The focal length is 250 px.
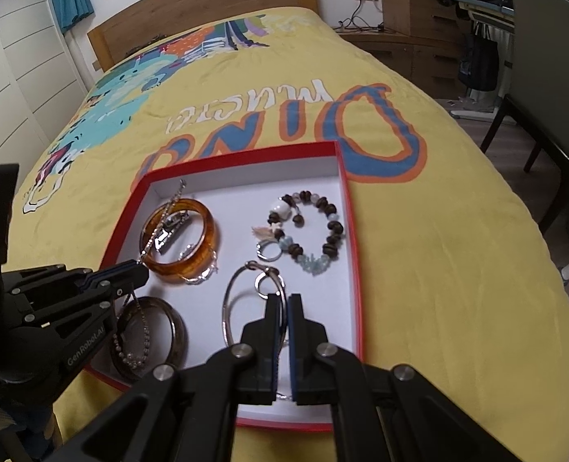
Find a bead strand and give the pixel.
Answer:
[144, 340]

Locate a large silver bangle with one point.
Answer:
[226, 315]

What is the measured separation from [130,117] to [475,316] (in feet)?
2.311

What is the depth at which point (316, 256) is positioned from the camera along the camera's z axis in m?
0.181

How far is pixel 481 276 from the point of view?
0.475 ft

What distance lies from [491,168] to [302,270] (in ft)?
0.891

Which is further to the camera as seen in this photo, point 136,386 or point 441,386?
point 441,386

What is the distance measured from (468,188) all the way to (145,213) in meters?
0.333

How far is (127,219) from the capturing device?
0.696 ft

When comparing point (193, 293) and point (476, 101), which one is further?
point (476, 101)

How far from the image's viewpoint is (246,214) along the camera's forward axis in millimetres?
219

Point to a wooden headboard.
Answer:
(206, 5)

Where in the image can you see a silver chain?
[161,221]

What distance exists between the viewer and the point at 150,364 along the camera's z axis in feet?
0.494

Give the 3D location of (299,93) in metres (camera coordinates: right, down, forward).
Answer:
(0.024, -0.217, 0.355)

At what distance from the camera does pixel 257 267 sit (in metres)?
0.185

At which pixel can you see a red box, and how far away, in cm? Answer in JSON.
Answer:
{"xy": [353, 246], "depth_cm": 14.6}

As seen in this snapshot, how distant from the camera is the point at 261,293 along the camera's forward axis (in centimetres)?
17.2

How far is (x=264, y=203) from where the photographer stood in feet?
0.728

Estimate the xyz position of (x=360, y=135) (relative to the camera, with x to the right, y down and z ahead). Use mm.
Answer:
(86, -108, 261)

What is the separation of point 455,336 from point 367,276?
3.03 inches

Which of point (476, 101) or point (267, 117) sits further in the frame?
point (476, 101)

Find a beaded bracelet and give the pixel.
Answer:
[330, 230]
